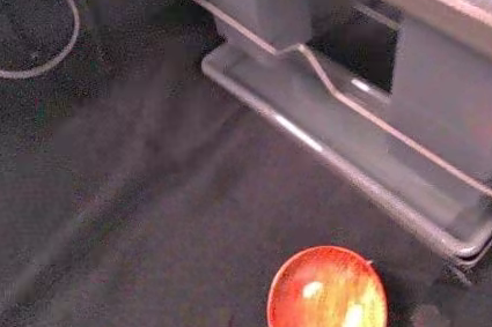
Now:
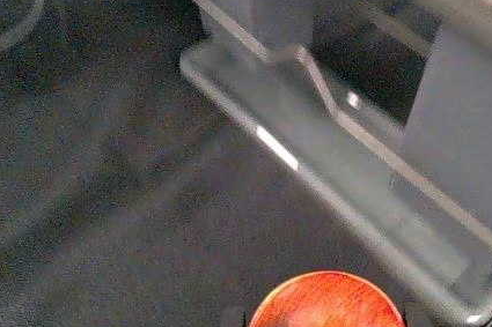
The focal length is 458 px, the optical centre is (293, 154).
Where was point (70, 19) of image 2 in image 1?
[102, 37]
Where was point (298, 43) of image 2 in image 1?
[298, 41]
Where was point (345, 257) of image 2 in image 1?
[357, 212]
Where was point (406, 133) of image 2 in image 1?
[391, 103]
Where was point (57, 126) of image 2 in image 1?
[105, 130]
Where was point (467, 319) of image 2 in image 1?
[460, 251]
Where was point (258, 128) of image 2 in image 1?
[274, 113]
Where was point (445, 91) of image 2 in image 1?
[413, 66]
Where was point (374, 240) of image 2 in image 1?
[379, 196]
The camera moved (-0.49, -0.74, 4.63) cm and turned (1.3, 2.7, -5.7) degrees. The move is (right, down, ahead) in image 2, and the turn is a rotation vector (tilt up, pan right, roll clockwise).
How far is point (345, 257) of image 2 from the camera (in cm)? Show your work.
Same point in image 1: (357, 212)
Lens distortion: small
Without the rotation = (357, 212) rotated by (-1.3, -2.7, 5.7) degrees = (329, 227)
Parallax in y = 227 − 257 = -30 px
Pixels from centre = 227 − 154 = 73 px
Depth = (focal length × move down − pixels from centre × move ahead) ÷ parallax = (458 × (-0.74) − 73 × 4.63) ÷ (-30) = (-338.92 − 337.99) ÷ (-30) = -676.91 ÷ (-30) = 22.6 cm
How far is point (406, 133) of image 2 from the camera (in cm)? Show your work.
Same point in image 1: (391, 103)
Lens distortion: small
Without the rotation = (391, 103) rotated by (-1.3, -2.7, 5.7) degrees = (372, 123)
Parallax in x = 372 − 406 = -34 px
Pixels from centre = 372 − 293 = 79 px
Depth = (focal length × move right − pixels from centre × move ahead) ÷ parallax = (458 × (-0.49) − 79 × 4.63) ÷ (-34) = (-224.42 − 365.77) ÷ (-34) = -590.19 ÷ (-34) = 17.4 cm
